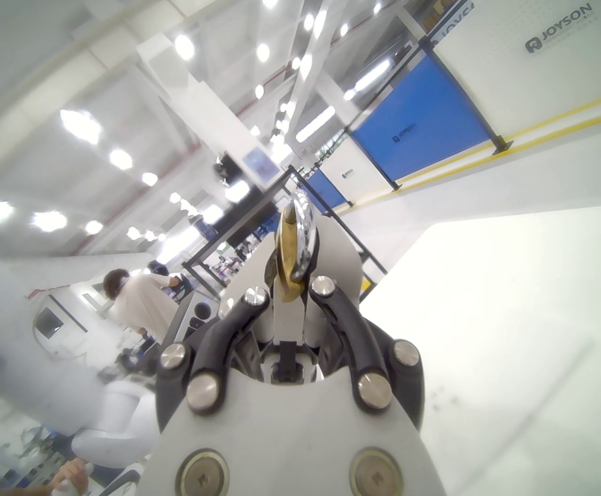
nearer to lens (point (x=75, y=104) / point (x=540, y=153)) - point (x=540, y=153)
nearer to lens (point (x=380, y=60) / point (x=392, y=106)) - point (x=392, y=106)
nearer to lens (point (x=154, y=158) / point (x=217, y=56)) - point (x=217, y=56)
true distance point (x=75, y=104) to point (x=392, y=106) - 4.0 m
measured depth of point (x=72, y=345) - 3.8 m
